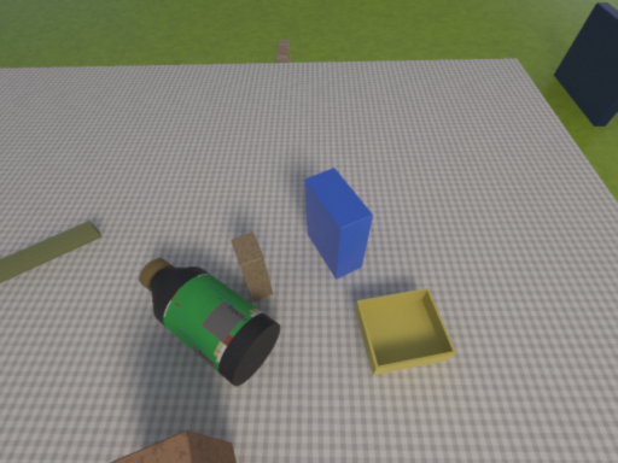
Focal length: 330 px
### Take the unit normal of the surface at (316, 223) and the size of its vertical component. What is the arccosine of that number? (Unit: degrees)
90°

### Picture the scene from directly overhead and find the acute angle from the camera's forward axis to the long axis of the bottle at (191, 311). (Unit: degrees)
52°

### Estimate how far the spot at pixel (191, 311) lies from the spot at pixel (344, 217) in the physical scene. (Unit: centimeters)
14.3 cm

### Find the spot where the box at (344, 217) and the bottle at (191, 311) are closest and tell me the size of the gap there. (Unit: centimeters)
7.7 cm

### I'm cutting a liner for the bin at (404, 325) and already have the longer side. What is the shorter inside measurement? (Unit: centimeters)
5.5 cm

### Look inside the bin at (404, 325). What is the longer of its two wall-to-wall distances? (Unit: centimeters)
6.4 cm

